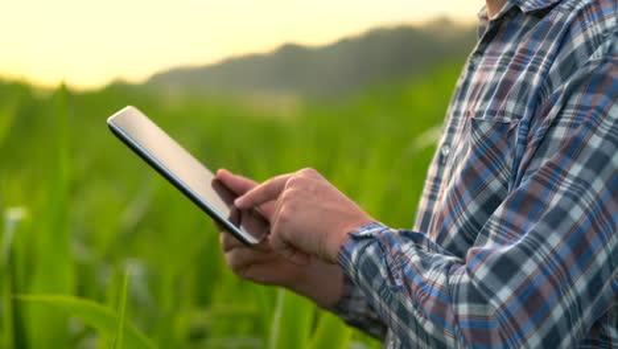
The straight-line distance between the shirt pocket @ (476, 180) and the tablet @ (182, 171) is 34 centimeters.
End to end, the shirt pocket @ (476, 180) spans about 14 centimeters.
